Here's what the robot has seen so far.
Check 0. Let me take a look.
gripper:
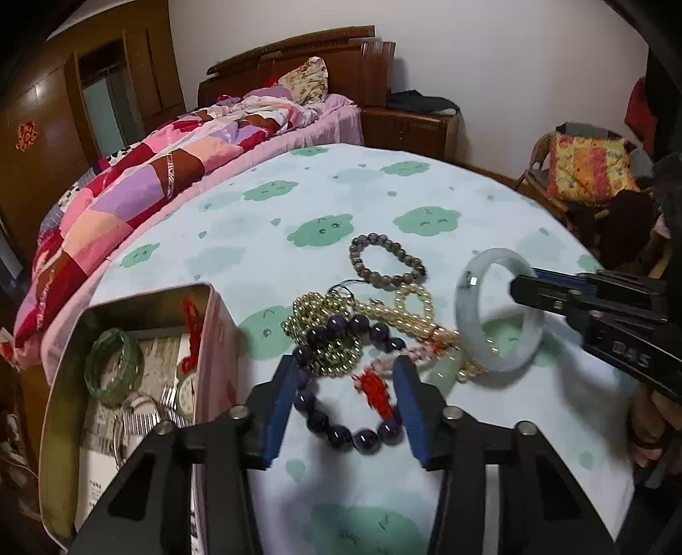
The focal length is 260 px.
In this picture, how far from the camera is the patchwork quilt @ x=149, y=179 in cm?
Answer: About 62.8 cm
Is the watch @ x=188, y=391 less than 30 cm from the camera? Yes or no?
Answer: Yes
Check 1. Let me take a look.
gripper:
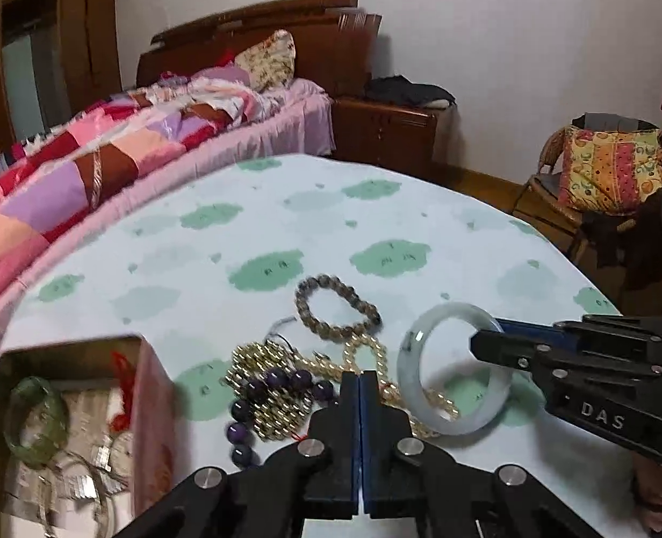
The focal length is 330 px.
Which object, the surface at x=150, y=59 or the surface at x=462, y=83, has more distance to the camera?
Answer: The surface at x=150, y=59
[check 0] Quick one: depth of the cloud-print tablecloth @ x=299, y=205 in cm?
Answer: About 28.3 cm
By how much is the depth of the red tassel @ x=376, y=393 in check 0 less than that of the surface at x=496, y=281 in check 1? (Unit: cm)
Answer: 11.7 cm
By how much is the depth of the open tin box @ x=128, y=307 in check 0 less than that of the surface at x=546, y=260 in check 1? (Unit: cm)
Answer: 11.3 cm
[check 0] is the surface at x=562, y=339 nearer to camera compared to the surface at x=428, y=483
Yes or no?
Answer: No
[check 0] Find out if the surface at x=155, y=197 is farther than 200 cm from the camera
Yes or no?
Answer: No
